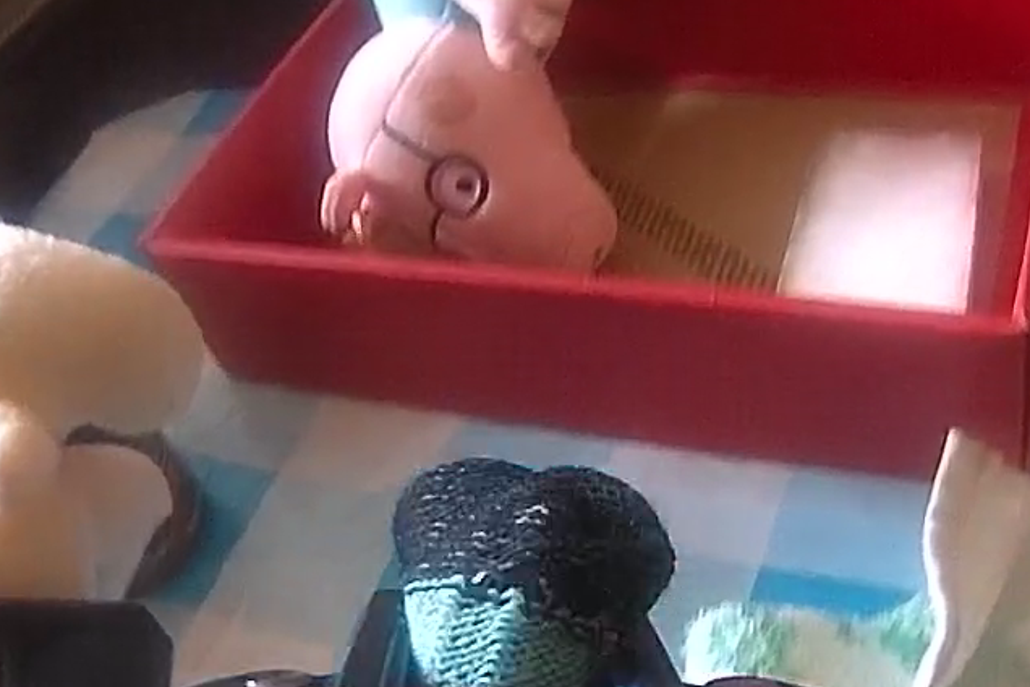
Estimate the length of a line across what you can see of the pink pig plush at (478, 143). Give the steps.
Physical span ≈ 8.5 cm
Edges: (329, 128), (575, 154)
Span in the image = √((575 − 329)² + (154 − 128)²) = 247 px
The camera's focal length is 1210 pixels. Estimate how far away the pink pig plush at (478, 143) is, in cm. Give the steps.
Distance from the camera = focal length × physical span / span in the image = 1210 × 8.5 / 247 = 41.6 cm
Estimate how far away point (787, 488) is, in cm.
34.3
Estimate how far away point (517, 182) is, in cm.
39.4
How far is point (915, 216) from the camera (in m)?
0.37
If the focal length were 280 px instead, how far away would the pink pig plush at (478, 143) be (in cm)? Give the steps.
Distance from the camera = focal length × physical span / span in the image = 280 × 8.5 / 247 = 9.6 cm
